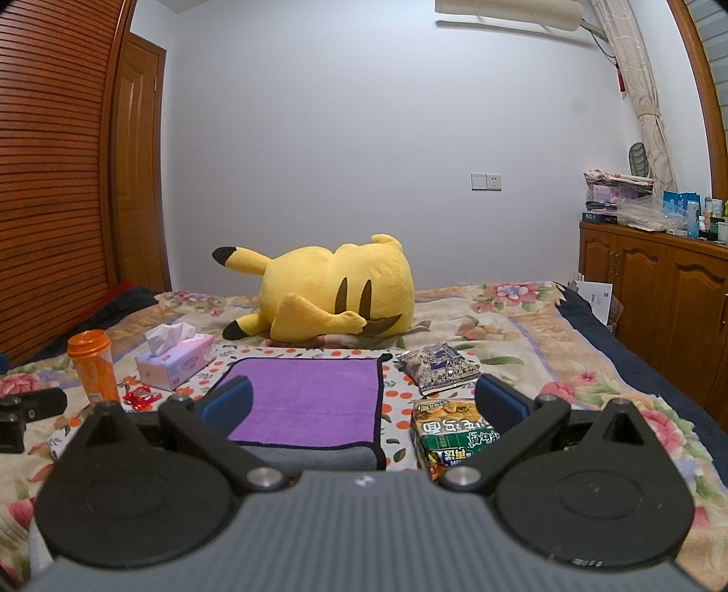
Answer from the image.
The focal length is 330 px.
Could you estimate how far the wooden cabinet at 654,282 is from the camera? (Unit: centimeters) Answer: Around 99.3 centimeters
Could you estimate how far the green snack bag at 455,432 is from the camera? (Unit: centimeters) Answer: Around 35.6 centimeters
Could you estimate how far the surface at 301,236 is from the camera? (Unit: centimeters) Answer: Around 185.7 centimeters
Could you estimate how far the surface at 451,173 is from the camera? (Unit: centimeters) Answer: Around 169.0 centimeters
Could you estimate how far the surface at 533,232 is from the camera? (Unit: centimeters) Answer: Around 171.2 centimeters
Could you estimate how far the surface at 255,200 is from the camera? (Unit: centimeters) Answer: Around 182.5 centimeters
